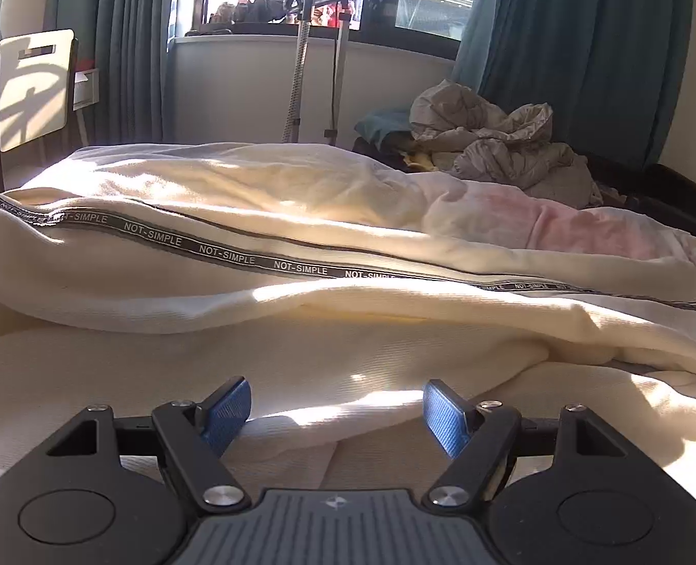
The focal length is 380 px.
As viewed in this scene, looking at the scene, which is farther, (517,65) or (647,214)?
(517,65)

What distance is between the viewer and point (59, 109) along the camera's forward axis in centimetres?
88.8

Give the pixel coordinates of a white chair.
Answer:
(33, 88)

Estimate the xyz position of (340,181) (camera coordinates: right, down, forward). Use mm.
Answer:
(-8, -115, 428)

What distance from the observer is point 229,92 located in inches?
56.51

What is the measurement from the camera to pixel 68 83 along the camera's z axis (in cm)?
86.9

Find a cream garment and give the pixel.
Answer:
[289, 238]

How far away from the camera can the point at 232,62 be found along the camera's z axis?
136.6cm

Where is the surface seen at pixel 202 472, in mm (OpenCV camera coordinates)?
(-29, 37, 65)

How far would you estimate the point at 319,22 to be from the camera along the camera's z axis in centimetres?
139.2

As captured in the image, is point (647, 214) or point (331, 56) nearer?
point (647, 214)

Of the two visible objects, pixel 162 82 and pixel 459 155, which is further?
pixel 162 82

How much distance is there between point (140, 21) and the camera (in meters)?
1.134

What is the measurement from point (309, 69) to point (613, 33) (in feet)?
4.691

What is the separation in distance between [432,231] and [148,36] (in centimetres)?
153.6

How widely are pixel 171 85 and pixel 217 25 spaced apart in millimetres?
343

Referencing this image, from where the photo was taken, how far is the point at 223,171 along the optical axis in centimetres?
39.5

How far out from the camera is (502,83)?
4.434 feet

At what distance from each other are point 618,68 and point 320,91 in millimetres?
1419
